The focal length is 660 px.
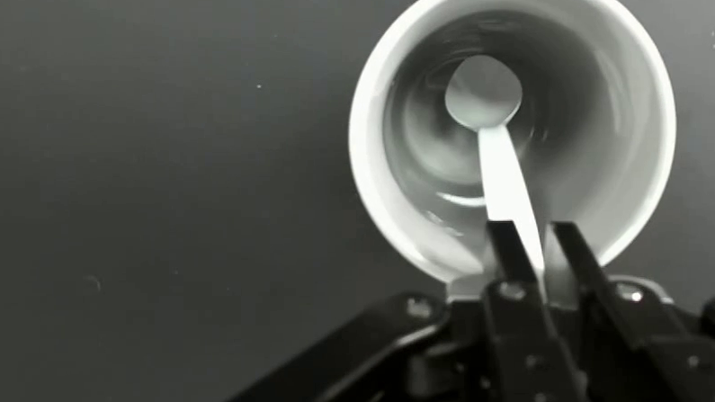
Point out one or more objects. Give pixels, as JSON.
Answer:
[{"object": "white spoon", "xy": [506, 179]}]

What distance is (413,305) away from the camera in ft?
0.396

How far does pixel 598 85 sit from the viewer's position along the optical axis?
19.8 cm

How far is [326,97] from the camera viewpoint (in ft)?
0.980

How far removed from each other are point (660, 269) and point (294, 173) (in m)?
0.177

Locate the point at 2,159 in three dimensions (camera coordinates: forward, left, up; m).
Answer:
(0.315, 0.160, 0.019)

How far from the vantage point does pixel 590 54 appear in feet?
0.615

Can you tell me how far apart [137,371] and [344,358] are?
25.1 cm

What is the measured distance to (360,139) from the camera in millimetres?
173

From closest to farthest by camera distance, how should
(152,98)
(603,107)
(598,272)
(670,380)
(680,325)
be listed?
(670,380)
(680,325)
(598,272)
(603,107)
(152,98)

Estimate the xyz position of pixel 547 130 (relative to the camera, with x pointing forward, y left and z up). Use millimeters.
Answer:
(269, -79, 29)

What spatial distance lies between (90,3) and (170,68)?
4.4 cm

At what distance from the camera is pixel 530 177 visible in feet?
0.876

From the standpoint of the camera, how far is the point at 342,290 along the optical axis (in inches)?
12.37

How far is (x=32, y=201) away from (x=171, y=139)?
7.0 cm

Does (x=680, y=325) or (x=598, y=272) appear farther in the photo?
(x=598, y=272)

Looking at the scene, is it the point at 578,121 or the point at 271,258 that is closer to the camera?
the point at 578,121

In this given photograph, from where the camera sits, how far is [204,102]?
303mm
